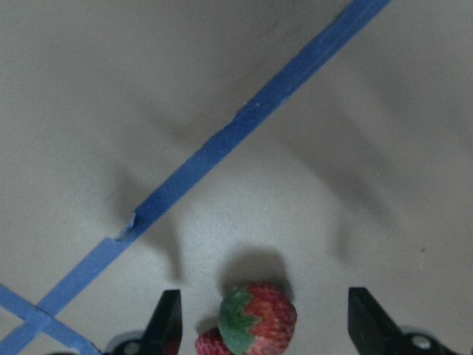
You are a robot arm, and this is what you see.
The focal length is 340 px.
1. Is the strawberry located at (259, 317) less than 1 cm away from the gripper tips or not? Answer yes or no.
no
